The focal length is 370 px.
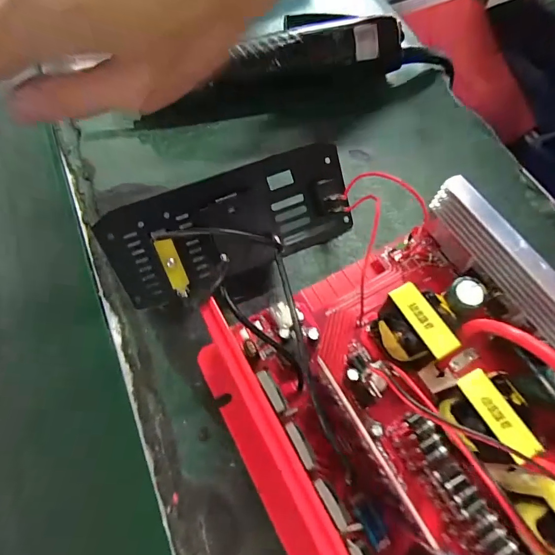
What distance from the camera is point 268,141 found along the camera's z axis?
11.25 inches

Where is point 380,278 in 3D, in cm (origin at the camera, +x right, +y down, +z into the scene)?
(5.6, 0.0, 20.0)

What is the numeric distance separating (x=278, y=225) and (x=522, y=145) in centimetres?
112.7

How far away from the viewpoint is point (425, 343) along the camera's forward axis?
0.15 metres

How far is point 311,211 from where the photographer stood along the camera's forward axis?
22.3cm

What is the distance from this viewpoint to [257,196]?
214 mm

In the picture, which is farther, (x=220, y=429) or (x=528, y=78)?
(x=528, y=78)

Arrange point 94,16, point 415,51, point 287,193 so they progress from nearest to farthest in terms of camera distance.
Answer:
point 94,16 → point 287,193 → point 415,51

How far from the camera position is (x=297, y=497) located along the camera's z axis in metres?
0.12

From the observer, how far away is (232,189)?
21.0cm

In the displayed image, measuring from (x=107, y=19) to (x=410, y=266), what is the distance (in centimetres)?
17.7

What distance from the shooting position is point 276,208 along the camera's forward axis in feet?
0.71

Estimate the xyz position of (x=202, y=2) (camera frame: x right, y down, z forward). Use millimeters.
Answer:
(-30, -109, 147)

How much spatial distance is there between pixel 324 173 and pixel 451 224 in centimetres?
7.9

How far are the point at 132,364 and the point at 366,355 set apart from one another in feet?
0.41

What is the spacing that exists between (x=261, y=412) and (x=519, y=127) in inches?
48.13

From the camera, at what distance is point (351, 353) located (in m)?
0.18

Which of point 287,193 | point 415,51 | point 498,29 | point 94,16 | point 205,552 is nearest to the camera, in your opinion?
point 94,16

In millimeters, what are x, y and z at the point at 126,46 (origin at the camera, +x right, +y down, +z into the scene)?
(-60, -93, 149)

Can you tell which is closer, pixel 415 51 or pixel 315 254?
pixel 315 254

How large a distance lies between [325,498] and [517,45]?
118.2 centimetres

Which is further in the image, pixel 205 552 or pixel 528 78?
pixel 528 78

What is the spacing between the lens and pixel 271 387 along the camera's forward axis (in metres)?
0.15
